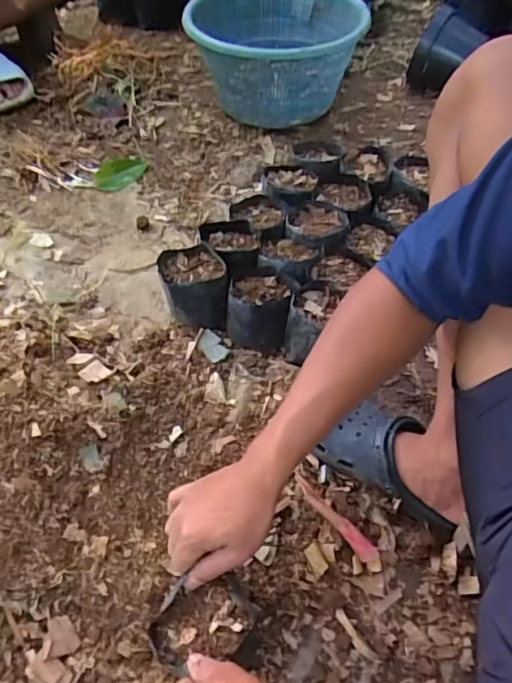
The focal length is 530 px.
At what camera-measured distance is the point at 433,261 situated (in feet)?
1.386

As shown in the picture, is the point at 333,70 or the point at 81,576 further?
the point at 333,70

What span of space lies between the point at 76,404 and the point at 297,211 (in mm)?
477

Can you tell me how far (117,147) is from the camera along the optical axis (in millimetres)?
1147

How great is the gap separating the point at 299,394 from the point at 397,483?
0.772 ft

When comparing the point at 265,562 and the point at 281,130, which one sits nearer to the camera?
the point at 265,562

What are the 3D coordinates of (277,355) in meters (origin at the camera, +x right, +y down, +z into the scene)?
(0.033, 0.021, 0.809)

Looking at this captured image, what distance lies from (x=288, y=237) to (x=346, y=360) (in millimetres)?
431

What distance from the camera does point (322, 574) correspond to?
2.005ft

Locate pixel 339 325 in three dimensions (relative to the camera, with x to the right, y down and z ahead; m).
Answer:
(0.078, -0.015, 0.496)

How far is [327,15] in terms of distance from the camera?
1.217 m

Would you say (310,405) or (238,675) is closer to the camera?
(238,675)

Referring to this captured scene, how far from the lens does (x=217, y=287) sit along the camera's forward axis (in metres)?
0.765

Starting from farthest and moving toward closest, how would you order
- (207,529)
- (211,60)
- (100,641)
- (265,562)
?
(211,60) > (265,562) > (100,641) > (207,529)

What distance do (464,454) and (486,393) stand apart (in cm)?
12.3

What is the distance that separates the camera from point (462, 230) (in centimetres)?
39.9

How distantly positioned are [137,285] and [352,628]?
59.7 cm

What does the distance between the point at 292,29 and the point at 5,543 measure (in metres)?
1.309

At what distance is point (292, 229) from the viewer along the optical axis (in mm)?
871

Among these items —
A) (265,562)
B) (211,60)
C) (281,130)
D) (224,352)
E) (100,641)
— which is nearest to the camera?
(100,641)

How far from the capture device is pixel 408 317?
47.9 cm

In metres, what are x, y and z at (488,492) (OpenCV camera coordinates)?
(0.205, 0.133, 0.466)

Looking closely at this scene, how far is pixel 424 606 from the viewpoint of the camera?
1.977 feet
